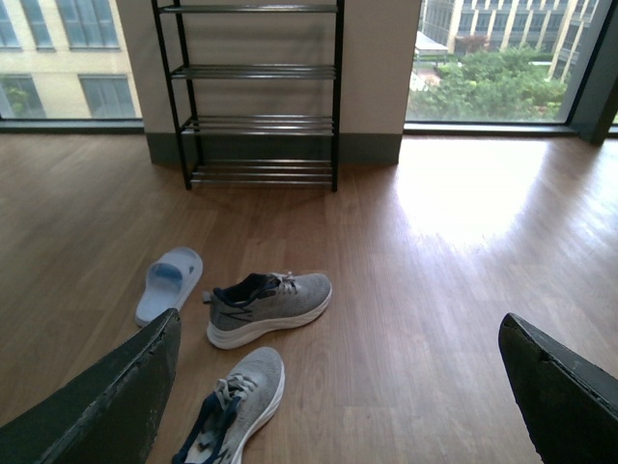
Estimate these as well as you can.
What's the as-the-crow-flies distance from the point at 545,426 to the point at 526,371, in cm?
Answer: 1.1 cm
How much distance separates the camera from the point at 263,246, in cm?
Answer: 96.7 cm
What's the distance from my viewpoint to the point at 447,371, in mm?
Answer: 660 mm
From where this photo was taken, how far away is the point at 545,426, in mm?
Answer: 82 mm
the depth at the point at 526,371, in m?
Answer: 0.087 m
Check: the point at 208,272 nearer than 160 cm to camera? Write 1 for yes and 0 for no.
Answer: 1
